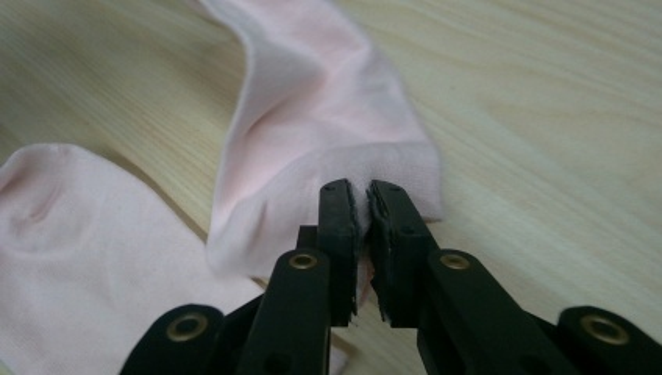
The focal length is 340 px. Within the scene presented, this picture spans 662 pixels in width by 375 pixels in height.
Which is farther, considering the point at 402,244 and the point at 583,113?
the point at 583,113

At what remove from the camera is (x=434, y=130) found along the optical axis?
0.14 m

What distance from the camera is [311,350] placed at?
0.05 meters

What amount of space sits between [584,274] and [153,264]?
0.15 metres

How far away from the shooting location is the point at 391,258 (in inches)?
2.92

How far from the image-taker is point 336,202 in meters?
0.09

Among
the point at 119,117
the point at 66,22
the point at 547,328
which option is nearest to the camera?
the point at 547,328

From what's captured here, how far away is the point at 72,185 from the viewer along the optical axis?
13.0 cm

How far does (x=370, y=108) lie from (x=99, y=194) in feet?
0.35

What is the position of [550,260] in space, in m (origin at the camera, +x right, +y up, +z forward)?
(0.079, -0.026, 0.122)

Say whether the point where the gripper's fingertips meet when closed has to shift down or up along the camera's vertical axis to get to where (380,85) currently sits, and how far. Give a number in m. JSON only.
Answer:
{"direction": "up", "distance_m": 0.047}

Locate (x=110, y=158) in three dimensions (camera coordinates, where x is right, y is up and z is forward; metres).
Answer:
(-0.102, 0.013, 0.157)

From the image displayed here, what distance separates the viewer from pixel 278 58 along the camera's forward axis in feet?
0.46

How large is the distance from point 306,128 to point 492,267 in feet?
0.28

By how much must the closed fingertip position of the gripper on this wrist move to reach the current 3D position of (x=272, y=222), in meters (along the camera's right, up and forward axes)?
(-0.026, -0.004, -0.010)

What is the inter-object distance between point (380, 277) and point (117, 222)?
98 mm

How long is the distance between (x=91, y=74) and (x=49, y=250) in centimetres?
9.8

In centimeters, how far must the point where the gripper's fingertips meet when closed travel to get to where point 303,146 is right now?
3.1

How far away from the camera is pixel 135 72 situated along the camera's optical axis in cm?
17.0

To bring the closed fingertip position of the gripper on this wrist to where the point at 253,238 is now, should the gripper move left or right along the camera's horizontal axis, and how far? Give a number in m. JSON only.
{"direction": "left", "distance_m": 0.032}

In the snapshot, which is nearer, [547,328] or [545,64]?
[547,328]

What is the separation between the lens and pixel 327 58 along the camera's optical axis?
14.2 cm

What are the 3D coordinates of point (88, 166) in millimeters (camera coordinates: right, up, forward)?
(-96, 8, 133)

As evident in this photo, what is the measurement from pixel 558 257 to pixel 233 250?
11.3 centimetres

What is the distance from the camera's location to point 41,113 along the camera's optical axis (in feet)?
0.56

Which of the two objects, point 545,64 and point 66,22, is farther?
point 66,22

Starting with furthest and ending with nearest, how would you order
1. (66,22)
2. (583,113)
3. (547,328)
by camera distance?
(66,22)
(583,113)
(547,328)
